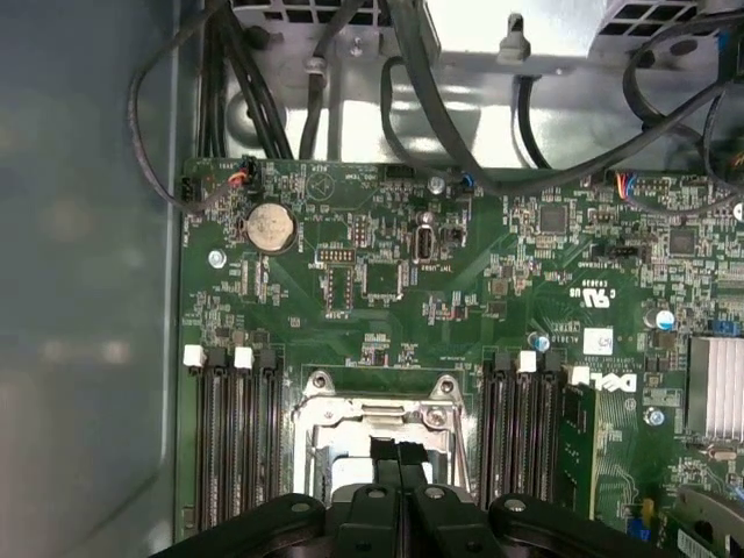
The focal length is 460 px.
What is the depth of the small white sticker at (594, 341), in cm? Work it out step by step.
Actual size ≈ 1.3 cm
Edge pixels: (584, 341), (613, 341)
Apparent size = 613 - 584 = 29 px
Depth = focal length × actual size / apparent size = 460 × 1.3 / 29 = 20.6 cm
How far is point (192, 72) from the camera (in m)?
0.212
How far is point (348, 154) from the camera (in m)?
0.218
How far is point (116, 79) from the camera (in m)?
0.155
